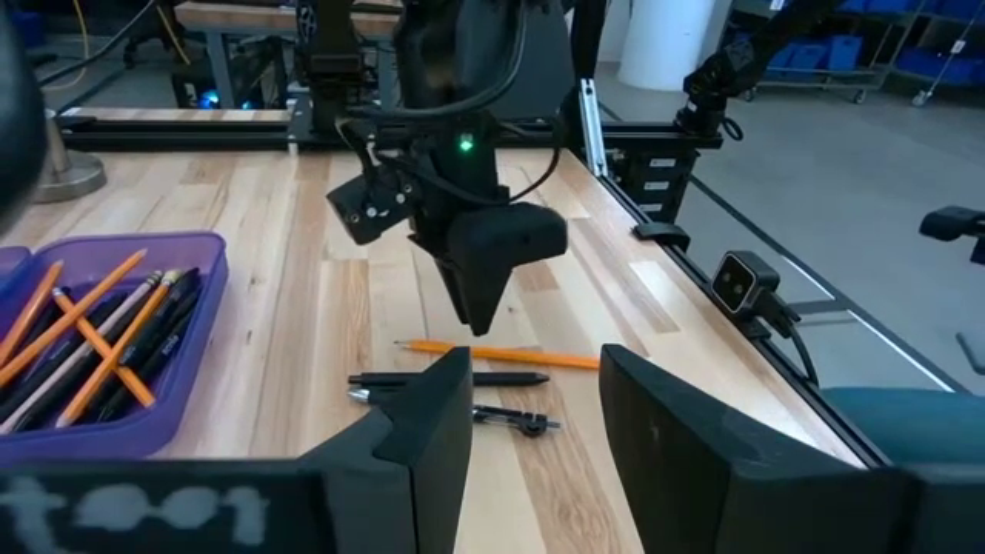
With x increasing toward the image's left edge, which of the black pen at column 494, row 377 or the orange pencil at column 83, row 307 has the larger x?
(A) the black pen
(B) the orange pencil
B
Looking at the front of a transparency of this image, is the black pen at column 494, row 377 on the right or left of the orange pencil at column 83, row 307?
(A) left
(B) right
B
